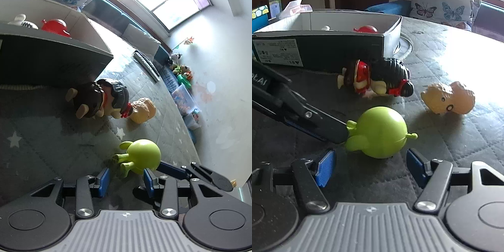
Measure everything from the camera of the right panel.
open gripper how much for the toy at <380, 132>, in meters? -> Maybe 0.058 m.
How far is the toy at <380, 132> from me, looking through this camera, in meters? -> 0.157 m or so.
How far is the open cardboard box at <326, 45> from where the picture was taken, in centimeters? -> 27.8 cm or so.
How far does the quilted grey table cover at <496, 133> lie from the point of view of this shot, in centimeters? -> Depth: 20.6 cm.
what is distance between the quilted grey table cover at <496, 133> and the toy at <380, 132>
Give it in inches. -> My estimate is 6.6 in.
